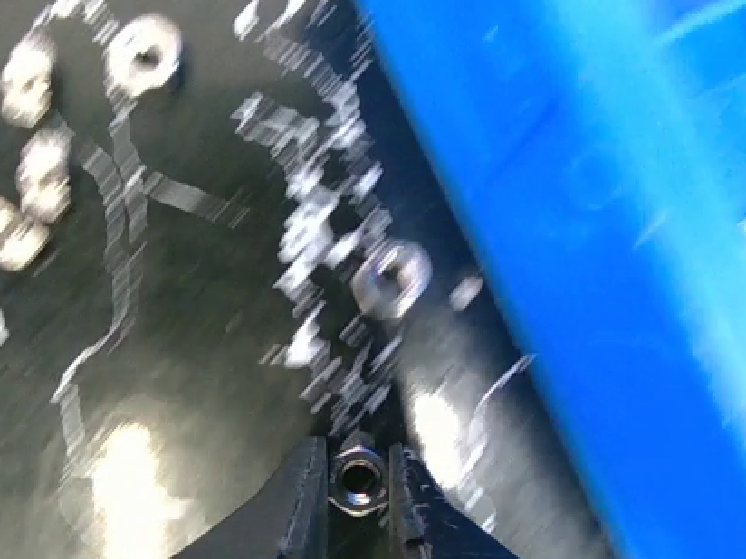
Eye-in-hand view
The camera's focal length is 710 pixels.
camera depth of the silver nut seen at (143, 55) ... 14.9cm
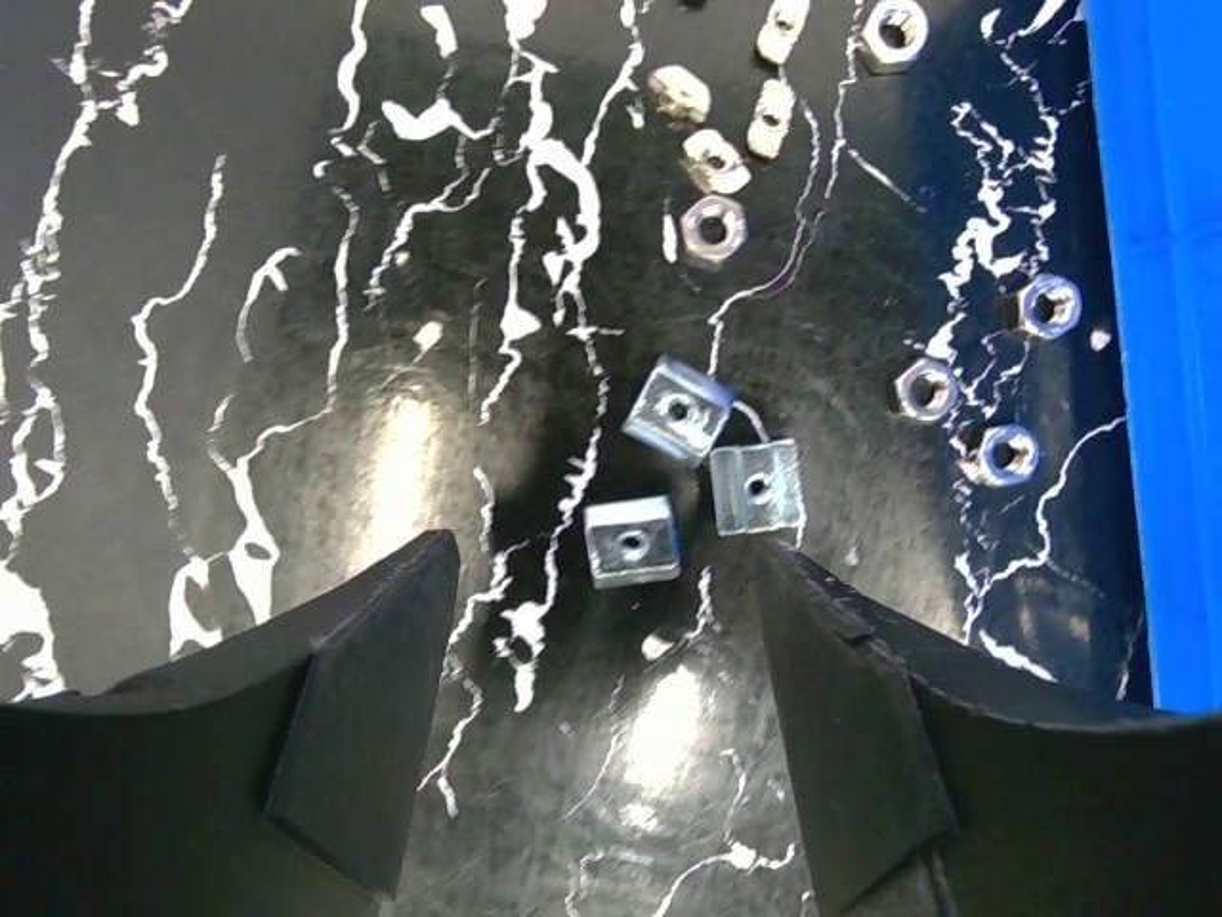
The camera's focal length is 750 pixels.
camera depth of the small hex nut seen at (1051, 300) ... 16.8cm
